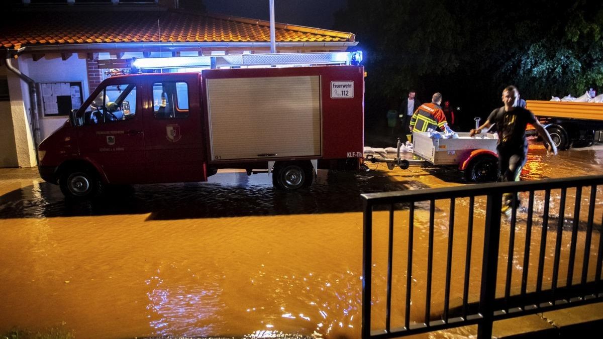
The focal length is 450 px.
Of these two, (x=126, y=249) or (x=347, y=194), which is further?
(x=347, y=194)

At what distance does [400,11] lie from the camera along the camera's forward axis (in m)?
19.0

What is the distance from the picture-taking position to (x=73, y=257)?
564cm

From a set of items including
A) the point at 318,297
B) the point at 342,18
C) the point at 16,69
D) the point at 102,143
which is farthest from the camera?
the point at 342,18

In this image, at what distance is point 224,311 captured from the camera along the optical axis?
13.7 ft

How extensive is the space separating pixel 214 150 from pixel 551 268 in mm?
5651

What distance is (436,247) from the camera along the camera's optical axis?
5609 millimetres

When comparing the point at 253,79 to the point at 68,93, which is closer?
the point at 253,79

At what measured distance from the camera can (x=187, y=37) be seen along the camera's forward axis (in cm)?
1230

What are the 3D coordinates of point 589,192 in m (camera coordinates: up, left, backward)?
(-0.40, -5.08, -7.87)

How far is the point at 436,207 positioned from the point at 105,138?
5.92 m

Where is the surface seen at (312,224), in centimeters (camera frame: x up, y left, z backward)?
(-84, -16, -676)

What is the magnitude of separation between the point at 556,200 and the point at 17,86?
41.7 feet

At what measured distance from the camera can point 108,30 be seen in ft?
41.8

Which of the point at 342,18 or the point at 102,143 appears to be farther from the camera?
the point at 342,18

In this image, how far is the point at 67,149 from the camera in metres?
8.01

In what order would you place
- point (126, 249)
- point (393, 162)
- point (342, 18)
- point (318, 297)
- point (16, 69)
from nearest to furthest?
1. point (318, 297)
2. point (126, 249)
3. point (393, 162)
4. point (16, 69)
5. point (342, 18)

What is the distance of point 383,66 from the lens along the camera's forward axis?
69.6ft

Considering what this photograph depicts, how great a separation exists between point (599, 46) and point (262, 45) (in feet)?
45.9

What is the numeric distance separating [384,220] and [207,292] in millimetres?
3176

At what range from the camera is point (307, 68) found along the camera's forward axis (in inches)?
318

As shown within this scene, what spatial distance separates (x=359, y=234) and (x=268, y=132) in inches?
116

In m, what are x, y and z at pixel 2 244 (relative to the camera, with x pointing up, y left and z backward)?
(-1.04, 4.13, -6.16)
